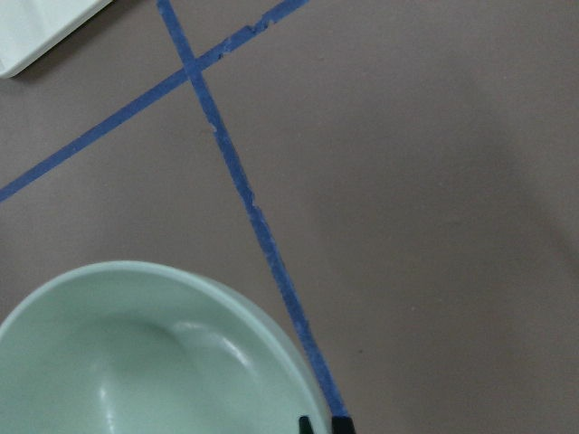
Estimate depth: the surface at (543, 53). Use millimeters.
Answer:
219
Where along the depth axis is the surface at (62, 45), counting from the camera? Use millimeters.
Answer:
321
Distance between the surface at (543, 53) and the surface at (441, 171) please
Use millimeters.
Answer:
79
Can you tell how far the surface at (367, 60) is from the camera? Use millimeters.
Answer:
248
What distance is the surface at (441, 171) from the camera at? Use millimeters.
Answer:
235
From where this photo was taken, how far away is the surface at (432, 360)? Use millimeters.
Answer:
235
